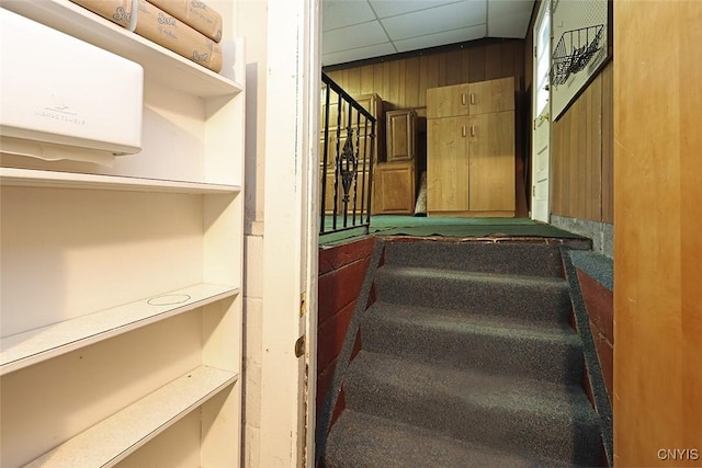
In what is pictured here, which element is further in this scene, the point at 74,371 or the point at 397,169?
the point at 397,169

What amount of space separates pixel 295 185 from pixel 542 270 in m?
1.53

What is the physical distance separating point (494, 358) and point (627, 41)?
1.21 m

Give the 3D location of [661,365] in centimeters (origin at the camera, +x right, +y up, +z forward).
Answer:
(56, -24, 59)

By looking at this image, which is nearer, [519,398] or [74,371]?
[74,371]

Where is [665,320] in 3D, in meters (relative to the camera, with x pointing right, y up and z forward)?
(0.56, -0.15, 0.58)

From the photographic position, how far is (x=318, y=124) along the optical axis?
3.21ft

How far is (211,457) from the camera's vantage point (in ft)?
3.42

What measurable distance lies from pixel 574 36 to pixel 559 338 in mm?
1859

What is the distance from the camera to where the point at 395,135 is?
4.88 meters

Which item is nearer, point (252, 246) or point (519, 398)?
point (252, 246)

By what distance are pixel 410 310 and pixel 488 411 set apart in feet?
2.02

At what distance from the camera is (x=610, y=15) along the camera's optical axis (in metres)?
1.43

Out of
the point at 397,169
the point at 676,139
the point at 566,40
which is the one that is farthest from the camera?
the point at 397,169

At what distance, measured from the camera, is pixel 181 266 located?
101cm

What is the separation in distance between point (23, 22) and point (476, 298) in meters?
1.78

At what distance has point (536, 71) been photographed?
3.61m

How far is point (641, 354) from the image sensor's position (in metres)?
0.66

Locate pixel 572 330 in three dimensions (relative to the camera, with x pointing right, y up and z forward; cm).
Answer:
(99, -43, 147)

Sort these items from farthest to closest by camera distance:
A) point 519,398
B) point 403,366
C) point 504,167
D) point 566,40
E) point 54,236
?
1. point 504,167
2. point 566,40
3. point 403,366
4. point 519,398
5. point 54,236

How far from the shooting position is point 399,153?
4.88m

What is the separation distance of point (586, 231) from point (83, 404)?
2.27 meters

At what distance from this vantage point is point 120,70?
2.12 feet
